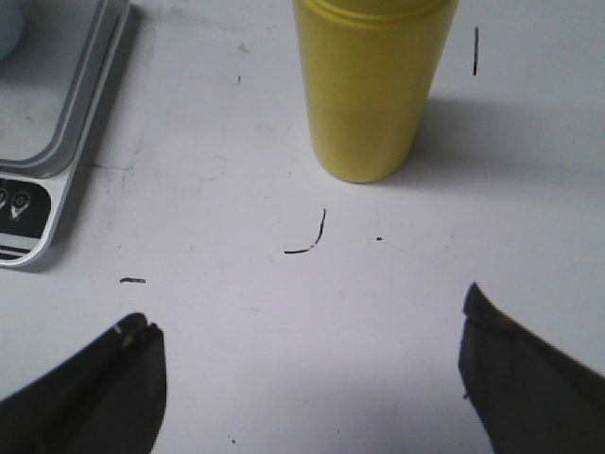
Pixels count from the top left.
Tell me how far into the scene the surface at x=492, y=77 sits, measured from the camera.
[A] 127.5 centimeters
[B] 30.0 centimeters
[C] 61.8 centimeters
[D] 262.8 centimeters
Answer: B
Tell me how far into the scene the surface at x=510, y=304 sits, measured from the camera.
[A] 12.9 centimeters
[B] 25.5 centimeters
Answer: B
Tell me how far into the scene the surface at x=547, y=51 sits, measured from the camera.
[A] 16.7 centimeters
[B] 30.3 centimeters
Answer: B
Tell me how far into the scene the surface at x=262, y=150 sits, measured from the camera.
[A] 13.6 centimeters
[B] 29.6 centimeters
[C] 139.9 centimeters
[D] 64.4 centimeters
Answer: B
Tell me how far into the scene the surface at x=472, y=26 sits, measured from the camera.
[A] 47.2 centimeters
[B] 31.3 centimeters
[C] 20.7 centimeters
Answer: B
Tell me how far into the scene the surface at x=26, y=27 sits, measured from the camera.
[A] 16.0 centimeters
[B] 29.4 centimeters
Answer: B
